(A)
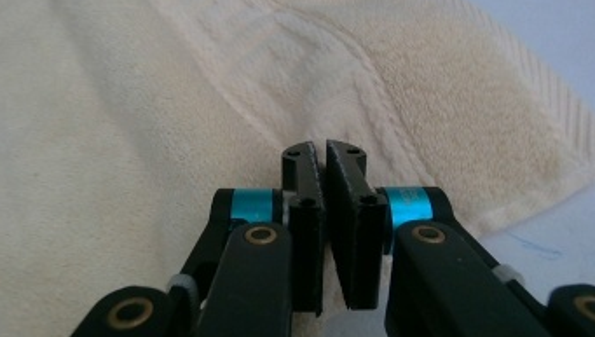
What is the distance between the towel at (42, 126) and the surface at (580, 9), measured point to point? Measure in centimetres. About 19.9 centimeters
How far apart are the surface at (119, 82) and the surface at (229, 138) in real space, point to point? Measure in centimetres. About 5.2 centimeters
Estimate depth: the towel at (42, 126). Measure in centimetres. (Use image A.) About 13.5 centimeters
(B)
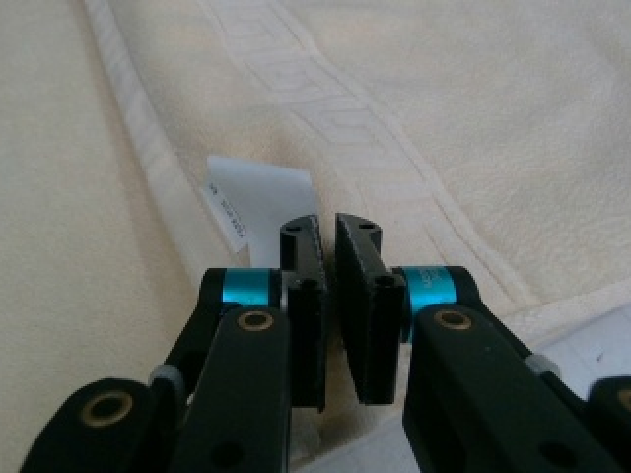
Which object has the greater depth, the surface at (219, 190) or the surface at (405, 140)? The surface at (405, 140)
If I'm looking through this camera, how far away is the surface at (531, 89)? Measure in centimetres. About 20.6 centimeters
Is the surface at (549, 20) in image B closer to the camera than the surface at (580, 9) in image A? No
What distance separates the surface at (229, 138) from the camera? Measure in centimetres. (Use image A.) About 12.6 centimeters
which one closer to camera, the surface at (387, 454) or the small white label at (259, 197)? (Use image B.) The surface at (387, 454)
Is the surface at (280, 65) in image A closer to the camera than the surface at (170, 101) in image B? Yes
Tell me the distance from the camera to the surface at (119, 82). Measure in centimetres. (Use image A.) About 14.0 centimeters
